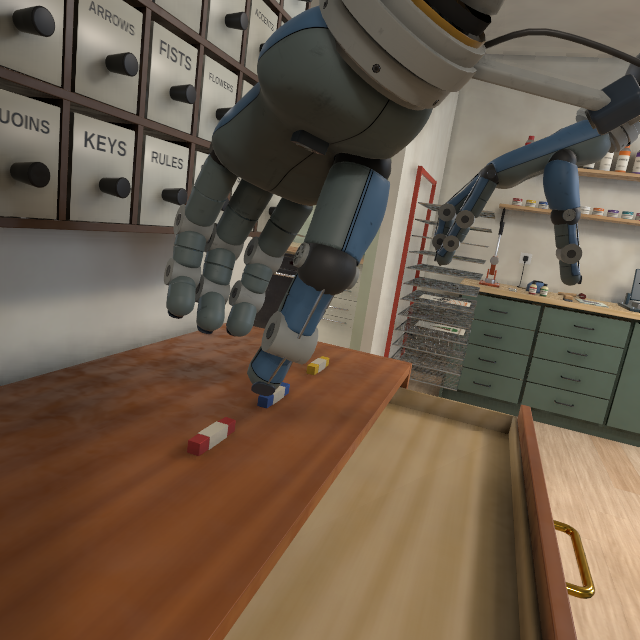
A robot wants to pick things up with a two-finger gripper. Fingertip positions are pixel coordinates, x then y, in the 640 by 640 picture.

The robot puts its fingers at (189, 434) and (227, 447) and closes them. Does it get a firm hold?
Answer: Yes

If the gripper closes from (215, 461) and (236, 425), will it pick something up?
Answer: No

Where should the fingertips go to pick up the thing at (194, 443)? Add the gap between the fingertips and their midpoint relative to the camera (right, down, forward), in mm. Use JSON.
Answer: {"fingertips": [[184, 432], [234, 449]], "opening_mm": 60, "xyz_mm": [-115, 125, 501]}

